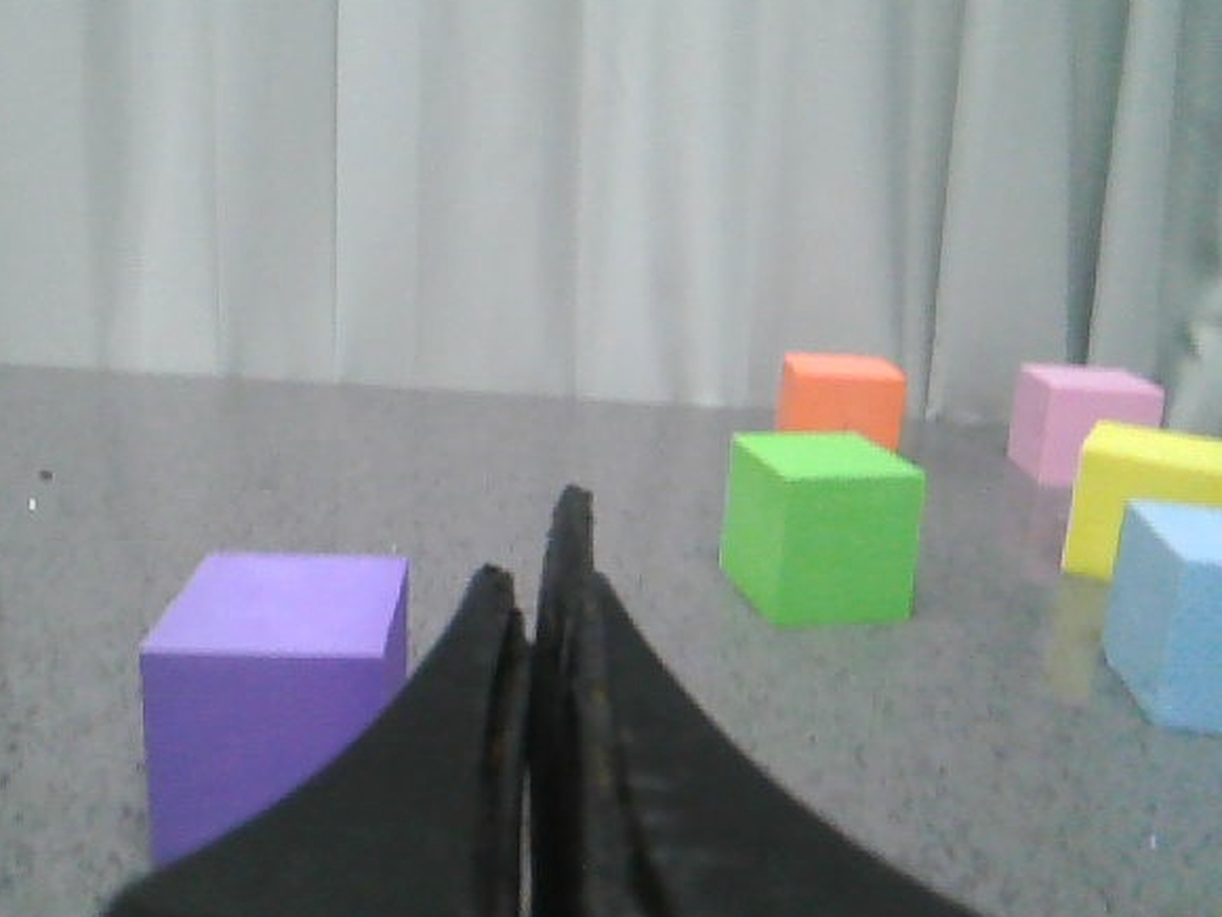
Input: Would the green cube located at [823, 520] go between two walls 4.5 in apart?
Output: yes
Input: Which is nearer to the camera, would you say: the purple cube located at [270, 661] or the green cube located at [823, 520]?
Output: purple cube
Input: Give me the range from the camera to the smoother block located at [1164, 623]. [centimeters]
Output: 35.5
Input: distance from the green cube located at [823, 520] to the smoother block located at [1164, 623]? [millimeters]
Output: 118
